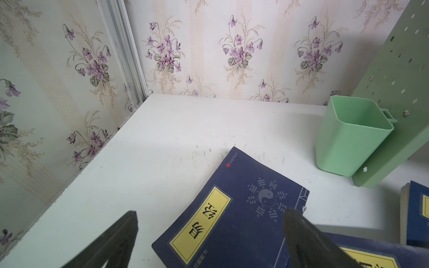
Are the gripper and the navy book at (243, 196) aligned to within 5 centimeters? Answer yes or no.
No

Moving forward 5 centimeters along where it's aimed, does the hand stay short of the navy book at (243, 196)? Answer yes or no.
Yes

